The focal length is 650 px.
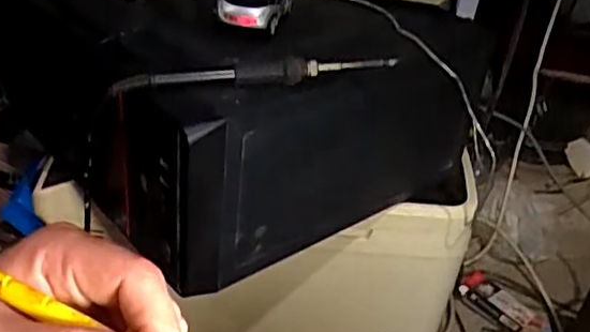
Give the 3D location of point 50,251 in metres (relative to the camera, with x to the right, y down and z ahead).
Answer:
(-0.092, 0.032, 0.239)

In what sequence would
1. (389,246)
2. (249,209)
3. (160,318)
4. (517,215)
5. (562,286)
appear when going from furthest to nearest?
(517,215), (562,286), (389,246), (249,209), (160,318)

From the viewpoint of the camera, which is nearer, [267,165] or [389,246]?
[267,165]

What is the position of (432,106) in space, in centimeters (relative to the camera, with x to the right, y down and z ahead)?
(12.9, -5.6, 61.8)

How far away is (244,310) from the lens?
815 millimetres

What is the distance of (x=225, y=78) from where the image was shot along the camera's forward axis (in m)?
0.479

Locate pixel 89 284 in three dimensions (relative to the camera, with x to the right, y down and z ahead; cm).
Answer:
(-7.6, 4.4, 23.5)

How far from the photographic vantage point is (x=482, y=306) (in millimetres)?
1029

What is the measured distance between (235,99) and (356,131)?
0.468 ft

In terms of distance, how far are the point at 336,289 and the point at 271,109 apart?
0.345 metres

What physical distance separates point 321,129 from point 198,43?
123mm

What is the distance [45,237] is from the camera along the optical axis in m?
0.242

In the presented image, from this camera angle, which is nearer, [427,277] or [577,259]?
[427,277]

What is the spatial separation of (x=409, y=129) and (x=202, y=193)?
0.242m

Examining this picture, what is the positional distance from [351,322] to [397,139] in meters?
0.282

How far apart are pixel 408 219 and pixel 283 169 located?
0.213 m

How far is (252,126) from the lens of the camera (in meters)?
0.481

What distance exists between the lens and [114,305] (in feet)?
0.775

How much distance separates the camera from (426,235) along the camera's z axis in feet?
2.344

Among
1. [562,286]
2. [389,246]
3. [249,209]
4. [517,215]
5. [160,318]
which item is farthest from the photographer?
[517,215]

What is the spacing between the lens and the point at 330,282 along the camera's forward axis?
76.8cm

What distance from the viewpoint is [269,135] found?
1.663 feet

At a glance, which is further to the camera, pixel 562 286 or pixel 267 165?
pixel 562 286
